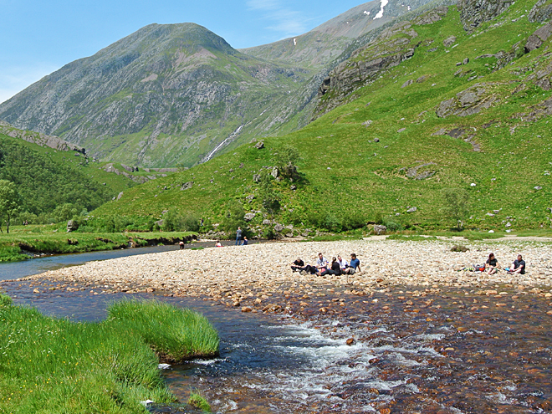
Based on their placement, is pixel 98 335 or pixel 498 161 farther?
pixel 498 161

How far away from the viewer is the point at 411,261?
28156mm

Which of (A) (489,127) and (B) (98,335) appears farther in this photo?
(A) (489,127)

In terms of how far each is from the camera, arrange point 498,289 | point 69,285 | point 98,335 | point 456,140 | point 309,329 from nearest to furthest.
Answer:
point 98,335
point 309,329
point 498,289
point 69,285
point 456,140

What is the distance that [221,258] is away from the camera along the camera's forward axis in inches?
1361

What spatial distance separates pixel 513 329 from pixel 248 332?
10331mm

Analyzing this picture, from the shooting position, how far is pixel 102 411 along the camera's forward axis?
20.8 feet

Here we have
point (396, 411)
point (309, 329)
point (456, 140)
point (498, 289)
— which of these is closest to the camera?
point (396, 411)

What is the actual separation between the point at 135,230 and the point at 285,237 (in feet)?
114

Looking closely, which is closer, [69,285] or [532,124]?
[69,285]

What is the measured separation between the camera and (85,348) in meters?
9.40

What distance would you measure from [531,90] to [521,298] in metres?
82.8

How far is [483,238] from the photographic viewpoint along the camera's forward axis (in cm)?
4184

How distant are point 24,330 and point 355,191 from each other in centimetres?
6595

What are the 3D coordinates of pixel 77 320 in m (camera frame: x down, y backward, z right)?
(5.16, -14.80, -9.00)

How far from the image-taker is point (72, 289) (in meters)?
22.7

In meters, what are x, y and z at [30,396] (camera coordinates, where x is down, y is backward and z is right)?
(3.84, -6.61, -4.96)

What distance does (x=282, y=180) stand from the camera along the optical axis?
246 ft

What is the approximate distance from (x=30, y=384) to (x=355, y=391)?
26.2 feet

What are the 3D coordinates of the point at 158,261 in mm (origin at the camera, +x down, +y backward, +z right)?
(5785, -34750, -12504)

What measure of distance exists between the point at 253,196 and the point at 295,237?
1649cm

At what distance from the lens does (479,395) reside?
8.33 meters

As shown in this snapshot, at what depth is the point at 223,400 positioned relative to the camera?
8.70 m
